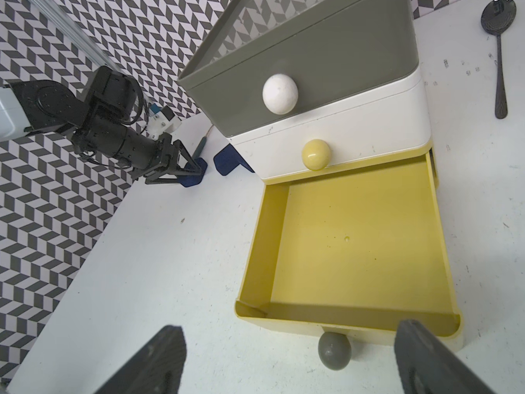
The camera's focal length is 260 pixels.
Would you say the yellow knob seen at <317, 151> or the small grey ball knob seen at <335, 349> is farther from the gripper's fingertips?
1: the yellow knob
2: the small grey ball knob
1
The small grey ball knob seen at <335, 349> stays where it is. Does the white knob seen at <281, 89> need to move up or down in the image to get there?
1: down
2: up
1
